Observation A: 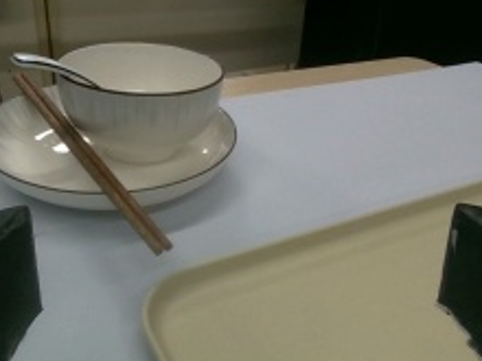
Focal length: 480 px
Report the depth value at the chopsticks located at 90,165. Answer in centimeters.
It's about 27.5cm away.
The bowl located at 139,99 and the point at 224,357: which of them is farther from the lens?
The bowl located at 139,99 is more distant.
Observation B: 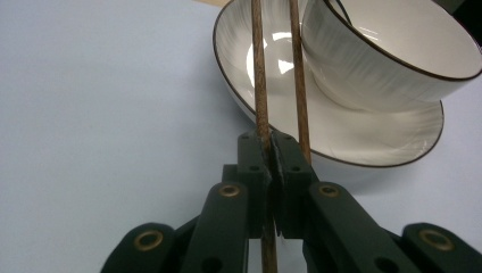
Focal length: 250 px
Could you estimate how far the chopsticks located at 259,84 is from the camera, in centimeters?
About 12.8cm from the camera.
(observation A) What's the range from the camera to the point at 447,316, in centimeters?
About 25.3cm from the camera.
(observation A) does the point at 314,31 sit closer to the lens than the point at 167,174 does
No
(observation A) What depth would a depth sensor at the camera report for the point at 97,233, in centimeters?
27.8cm from the camera.
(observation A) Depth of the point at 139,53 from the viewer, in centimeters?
Estimated at 37.6cm.
